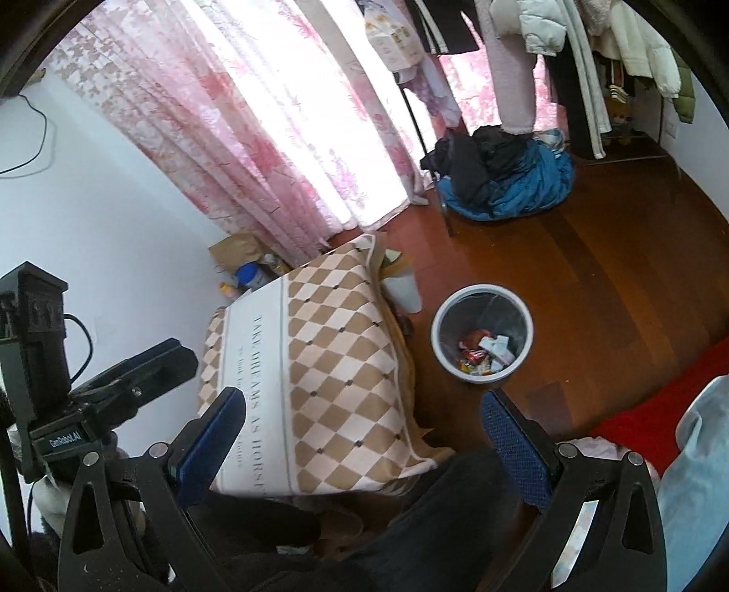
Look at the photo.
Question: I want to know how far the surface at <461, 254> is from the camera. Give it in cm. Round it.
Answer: Depth: 108 cm.

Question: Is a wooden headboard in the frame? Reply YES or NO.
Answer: NO

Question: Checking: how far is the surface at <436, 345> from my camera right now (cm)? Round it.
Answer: Somewhere near 66 cm.

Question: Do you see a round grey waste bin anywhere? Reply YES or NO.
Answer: YES

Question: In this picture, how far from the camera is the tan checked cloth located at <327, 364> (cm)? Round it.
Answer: Looks like 57 cm.

